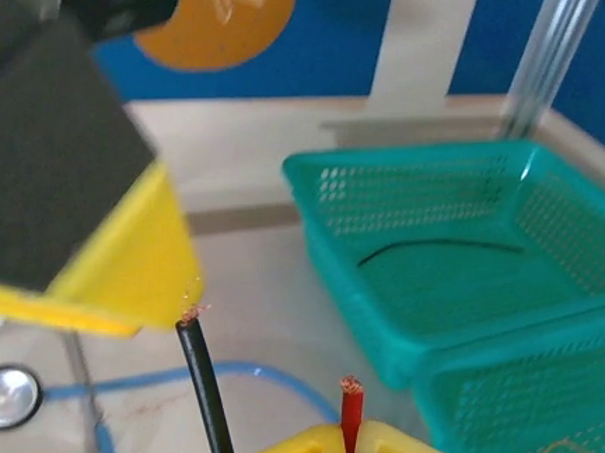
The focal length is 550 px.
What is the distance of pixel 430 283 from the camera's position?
579mm

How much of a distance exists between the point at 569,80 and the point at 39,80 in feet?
2.291

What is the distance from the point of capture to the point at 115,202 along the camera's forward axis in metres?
0.111

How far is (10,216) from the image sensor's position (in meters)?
0.103

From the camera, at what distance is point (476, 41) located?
64.7cm

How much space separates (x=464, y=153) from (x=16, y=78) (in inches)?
22.45

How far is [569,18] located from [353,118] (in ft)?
0.931

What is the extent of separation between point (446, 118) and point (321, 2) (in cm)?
23.9

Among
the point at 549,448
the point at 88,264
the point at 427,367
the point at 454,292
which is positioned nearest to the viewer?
the point at 88,264

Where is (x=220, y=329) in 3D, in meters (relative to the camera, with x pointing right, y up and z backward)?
(-0.073, -0.093, -0.498)

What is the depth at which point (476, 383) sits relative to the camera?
383 mm

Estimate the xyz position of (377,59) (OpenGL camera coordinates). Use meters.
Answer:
(0.084, 0.184, -0.614)

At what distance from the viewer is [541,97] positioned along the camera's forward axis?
2.304 feet

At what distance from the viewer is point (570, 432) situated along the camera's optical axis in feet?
1.466

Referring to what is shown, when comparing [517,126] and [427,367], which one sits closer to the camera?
[427,367]

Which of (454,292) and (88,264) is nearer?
(88,264)

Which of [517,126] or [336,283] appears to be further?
[517,126]

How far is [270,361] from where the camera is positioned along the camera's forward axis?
47.5cm

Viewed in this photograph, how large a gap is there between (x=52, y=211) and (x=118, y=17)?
104 millimetres

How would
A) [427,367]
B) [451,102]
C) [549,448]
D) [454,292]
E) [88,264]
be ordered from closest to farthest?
[88,264]
[427,367]
[549,448]
[454,292]
[451,102]

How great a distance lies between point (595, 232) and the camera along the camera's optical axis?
0.584m

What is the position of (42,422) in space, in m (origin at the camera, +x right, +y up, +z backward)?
(-0.188, -0.143, -0.403)

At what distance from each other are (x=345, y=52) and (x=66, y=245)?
53.1 cm
